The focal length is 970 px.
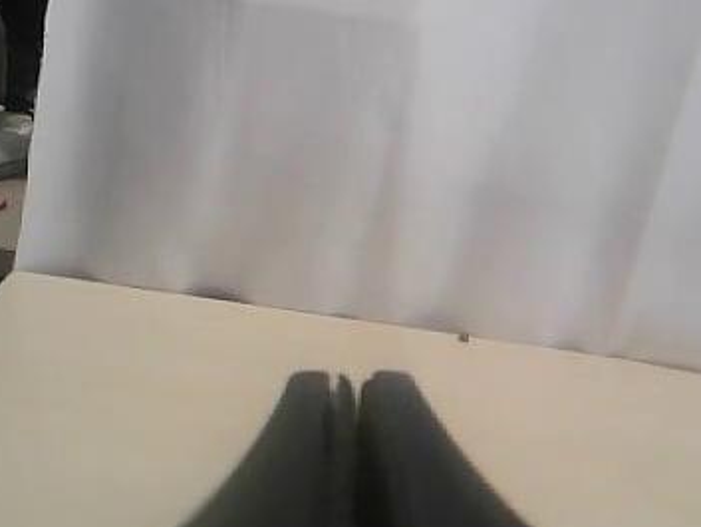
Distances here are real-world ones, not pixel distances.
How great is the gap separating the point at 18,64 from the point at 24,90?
0.096 feet

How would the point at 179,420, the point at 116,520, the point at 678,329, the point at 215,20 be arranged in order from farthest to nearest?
the point at 678,329
the point at 215,20
the point at 179,420
the point at 116,520

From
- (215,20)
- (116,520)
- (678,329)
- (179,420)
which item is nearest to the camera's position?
(116,520)

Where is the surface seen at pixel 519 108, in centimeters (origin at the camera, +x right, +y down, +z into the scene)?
(11.3, -10.4, 64.8)

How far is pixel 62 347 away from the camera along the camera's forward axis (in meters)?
0.623

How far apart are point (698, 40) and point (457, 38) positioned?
0.155 meters

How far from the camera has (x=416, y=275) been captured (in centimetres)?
70.0

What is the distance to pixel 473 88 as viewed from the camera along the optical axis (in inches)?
25.36

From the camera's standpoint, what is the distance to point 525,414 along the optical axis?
62.5 centimetres

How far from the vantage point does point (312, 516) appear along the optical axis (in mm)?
82

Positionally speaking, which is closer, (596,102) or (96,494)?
(96,494)

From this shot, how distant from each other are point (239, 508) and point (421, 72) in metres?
0.579

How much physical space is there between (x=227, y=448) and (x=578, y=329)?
0.293 metres

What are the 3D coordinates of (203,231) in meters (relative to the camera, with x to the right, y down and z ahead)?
(-0.104, -0.023, 0.692)

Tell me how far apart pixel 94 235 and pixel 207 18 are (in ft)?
0.581

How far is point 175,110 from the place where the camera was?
2.156 ft

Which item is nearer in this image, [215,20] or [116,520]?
[116,520]

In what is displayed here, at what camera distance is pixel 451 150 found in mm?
661

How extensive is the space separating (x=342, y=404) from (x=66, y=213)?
620mm

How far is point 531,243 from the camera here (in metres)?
0.686

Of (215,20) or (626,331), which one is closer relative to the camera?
(215,20)

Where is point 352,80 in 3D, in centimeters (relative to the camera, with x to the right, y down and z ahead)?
(0.1, -12.1, 64.4)

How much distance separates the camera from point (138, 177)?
67.8 centimetres
